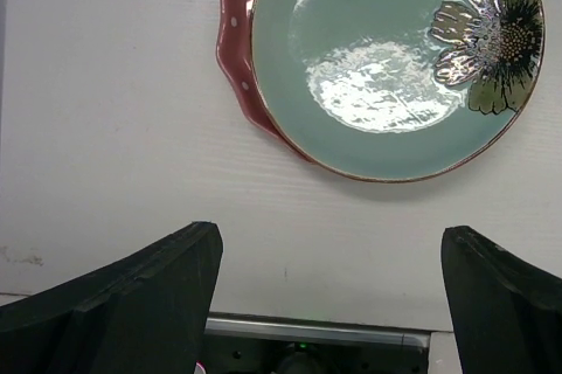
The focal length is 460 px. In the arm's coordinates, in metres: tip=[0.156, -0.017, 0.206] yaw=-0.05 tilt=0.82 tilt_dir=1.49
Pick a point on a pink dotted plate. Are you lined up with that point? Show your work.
Pink dotted plate: pixel (240, 44)
Spot straight below the gripper: (332, 186)
Error right in the image ≈ -0.064 m
Error up in the image ≈ 0.101 m
Image right, in the arm's axes = (cos(yaw), sin(yaw)) = (cos(-0.05), sin(-0.05)) = (0.999, -0.050)
Image up, in the arm's axes = (-sin(yaw), cos(yaw)) = (0.050, 0.999)
Move = error right · image right + error up · image up = -0.064 · (0.999, -0.050) + 0.101 · (0.050, 0.999) = (-0.059, 0.104) m
Goal = tip + move = (0.156, -0.017) + (-0.059, 0.104) = (0.097, 0.087) m
Length of the move = √((-0.059)² + 0.104²) = 0.120 m
Lined up (within 0.02 m)? 0.120 ≥ 0.02, so no
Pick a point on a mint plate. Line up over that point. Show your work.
Mint plate: pixel (384, 55)
Spot straight below the gripper: (332, 186)
Error right in the image ≈ 0.036 m
Error up in the image ≈ 0.094 m
Image right, in the arm's axes = (cos(yaw), sin(yaw)) = (cos(-0.05), sin(-0.05)) = (0.999, -0.050)
Image up, in the arm's axes = (-sin(yaw), cos(yaw)) = (0.050, 0.999)
Move = error right · image right + error up · image up = 0.036 · (0.999, -0.050) + 0.094 · (0.050, 0.999) = (0.041, 0.092) m
Goal = tip + move = (0.156, -0.017) + (0.041, 0.092) = (0.197, 0.075) m
Length of the move = √(0.041² + 0.092²) = 0.101 m
Lined up before the move (within 0.02 m)? 0.101 ≥ 0.02, so no
